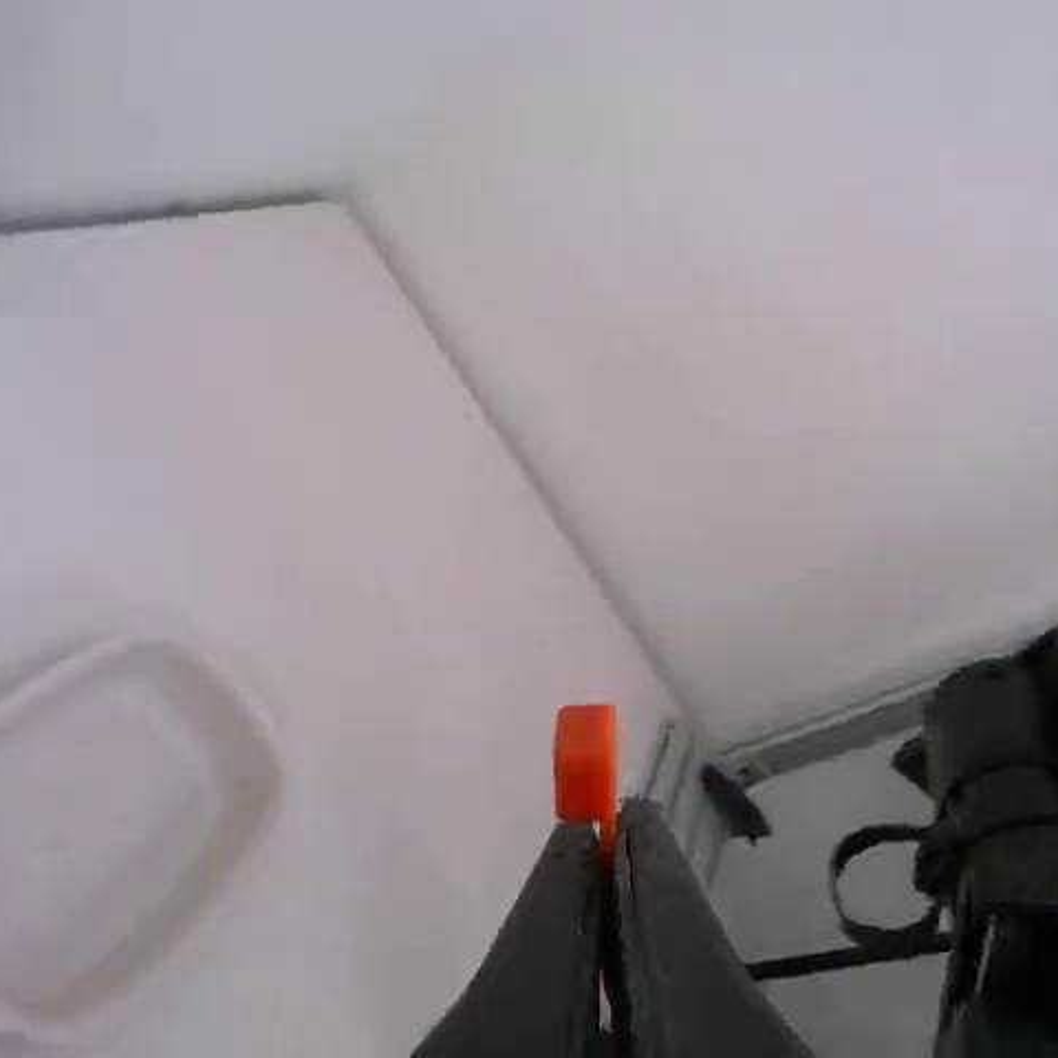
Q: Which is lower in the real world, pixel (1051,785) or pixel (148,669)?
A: pixel (148,669)
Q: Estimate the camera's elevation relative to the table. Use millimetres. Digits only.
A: 465
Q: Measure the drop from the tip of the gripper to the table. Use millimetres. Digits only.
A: 411
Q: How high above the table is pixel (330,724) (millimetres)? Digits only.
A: 0
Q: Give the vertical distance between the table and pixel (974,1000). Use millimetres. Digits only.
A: 402
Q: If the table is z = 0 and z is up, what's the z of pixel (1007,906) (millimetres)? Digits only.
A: 420
